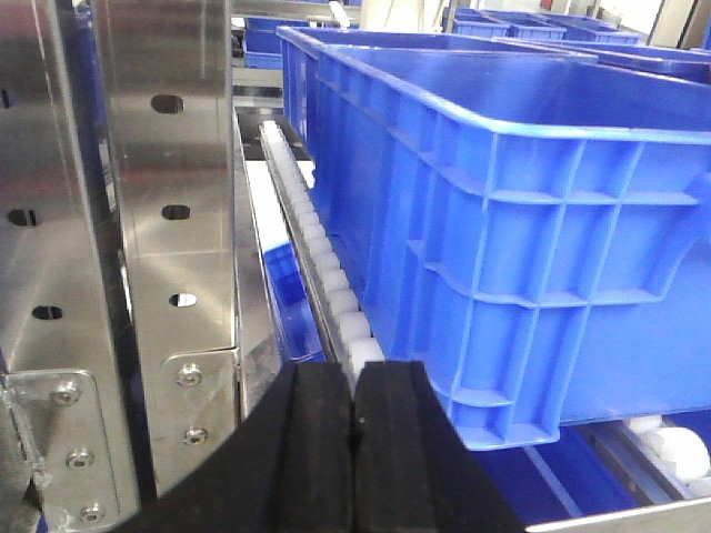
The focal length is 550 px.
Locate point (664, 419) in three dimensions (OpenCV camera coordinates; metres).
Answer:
(0.175, 0.096, 0.302)

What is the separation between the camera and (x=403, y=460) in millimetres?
80

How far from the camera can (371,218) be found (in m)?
0.386

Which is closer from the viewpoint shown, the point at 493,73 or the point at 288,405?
the point at 288,405

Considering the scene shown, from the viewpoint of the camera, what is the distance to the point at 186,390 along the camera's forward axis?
0.951 ft

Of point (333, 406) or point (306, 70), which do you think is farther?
point (306, 70)

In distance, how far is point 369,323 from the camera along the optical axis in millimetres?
384

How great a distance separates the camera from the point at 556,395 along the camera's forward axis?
27.7cm

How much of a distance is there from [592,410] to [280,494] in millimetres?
265

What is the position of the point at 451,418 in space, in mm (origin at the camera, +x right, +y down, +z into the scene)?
(54, 87, 275)

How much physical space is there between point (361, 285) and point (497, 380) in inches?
6.16

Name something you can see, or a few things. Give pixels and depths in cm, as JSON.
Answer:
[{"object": "large blue bin", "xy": [500, 221], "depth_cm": 23.3}, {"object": "white roller track", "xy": [322, 268], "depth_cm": 47.5}]

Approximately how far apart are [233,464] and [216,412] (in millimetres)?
241

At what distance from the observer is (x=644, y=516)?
0.230 meters

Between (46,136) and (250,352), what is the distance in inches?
5.89

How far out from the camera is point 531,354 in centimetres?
26.7

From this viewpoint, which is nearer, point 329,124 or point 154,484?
point 154,484

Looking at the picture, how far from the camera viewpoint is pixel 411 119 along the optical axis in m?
0.302
